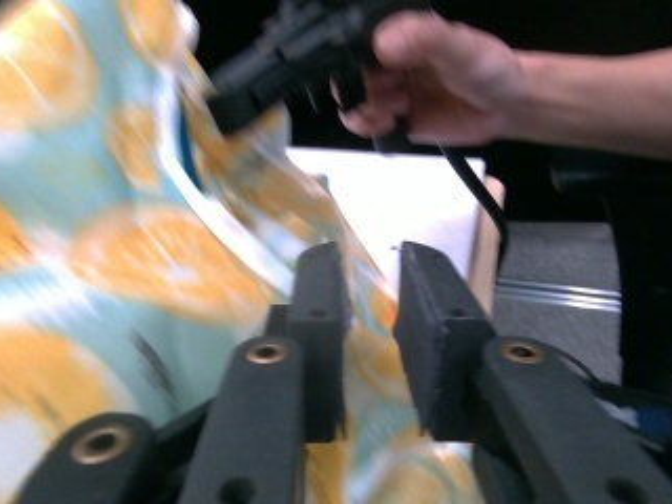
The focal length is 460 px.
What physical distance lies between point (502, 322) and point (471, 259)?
960 millimetres

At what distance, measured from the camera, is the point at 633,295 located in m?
0.496

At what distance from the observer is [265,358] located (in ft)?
0.231

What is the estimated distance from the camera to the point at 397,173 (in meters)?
0.539

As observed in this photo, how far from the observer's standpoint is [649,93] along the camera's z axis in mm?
331

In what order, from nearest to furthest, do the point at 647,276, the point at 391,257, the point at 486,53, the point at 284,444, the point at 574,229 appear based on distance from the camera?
1. the point at 284,444
2. the point at 486,53
3. the point at 391,257
4. the point at 647,276
5. the point at 574,229

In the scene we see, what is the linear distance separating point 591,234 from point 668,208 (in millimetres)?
1186

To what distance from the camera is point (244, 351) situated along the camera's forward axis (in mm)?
71

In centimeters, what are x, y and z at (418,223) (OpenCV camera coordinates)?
(8.0, -2.8, 44.4)

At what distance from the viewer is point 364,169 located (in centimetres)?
55.1

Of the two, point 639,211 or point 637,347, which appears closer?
point 639,211

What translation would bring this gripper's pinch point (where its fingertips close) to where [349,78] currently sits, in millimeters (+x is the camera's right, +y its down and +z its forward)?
(0, -103, 139)

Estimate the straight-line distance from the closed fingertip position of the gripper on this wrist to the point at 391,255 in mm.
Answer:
295

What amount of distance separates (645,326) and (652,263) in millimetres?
83

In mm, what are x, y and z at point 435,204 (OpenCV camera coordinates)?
(103, -49, 473)

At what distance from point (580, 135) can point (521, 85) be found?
0.073m

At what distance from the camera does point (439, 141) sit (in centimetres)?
32.3

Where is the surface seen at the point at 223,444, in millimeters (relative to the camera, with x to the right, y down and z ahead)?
(-13, 22, 52)

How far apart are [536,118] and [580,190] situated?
0.490 feet

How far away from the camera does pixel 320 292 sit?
3.44 inches

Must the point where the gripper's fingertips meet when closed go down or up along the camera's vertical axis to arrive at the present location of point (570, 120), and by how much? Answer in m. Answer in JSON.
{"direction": "up", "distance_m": 0.101}

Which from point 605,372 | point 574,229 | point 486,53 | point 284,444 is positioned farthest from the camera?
point 574,229

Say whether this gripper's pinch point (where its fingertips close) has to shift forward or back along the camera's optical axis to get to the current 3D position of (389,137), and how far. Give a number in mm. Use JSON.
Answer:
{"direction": "forward", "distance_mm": 191}

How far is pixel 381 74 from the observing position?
26.6cm

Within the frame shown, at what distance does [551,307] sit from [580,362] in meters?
0.195

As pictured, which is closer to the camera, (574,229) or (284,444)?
(284,444)

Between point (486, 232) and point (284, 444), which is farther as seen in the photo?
point (486, 232)
